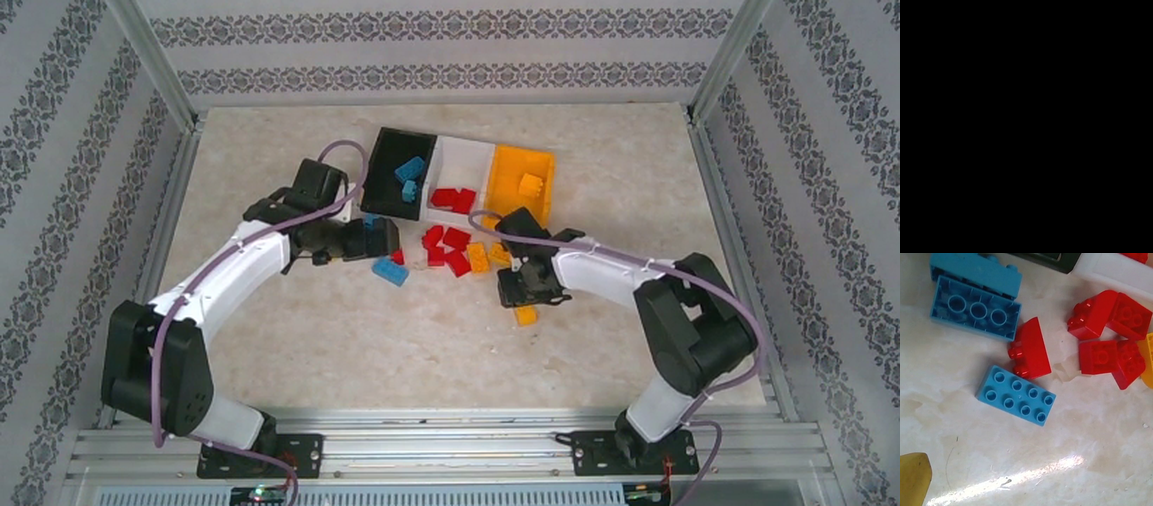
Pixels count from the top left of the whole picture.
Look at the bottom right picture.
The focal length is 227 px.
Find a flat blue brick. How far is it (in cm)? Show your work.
Position in the image: (1015, 395)
Endpoints: (983, 380), (1050, 409)
Size in the image = sqrt((1050 - 983)^2 + (409 - 380)^2) = 73 px
True size ≈ 6.5 cm
Distance from the camera = focal length * true size / size in the image = 227 * 6.5 / 73 = 20.2 cm
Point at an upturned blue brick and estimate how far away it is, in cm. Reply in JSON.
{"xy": [975, 307], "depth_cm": 17.5}
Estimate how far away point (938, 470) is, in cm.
18.9
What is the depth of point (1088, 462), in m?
0.250
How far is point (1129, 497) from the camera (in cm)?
27.8
